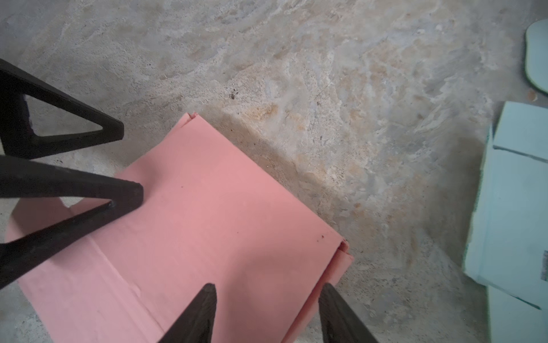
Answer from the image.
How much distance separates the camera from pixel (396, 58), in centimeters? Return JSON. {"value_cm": 18.6}
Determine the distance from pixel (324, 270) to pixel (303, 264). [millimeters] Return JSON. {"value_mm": 16}
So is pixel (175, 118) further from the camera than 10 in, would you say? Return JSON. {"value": false}
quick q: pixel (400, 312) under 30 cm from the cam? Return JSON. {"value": true}
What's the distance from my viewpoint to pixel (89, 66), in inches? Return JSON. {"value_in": 9.6}
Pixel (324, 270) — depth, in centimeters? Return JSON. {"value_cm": 12.0}
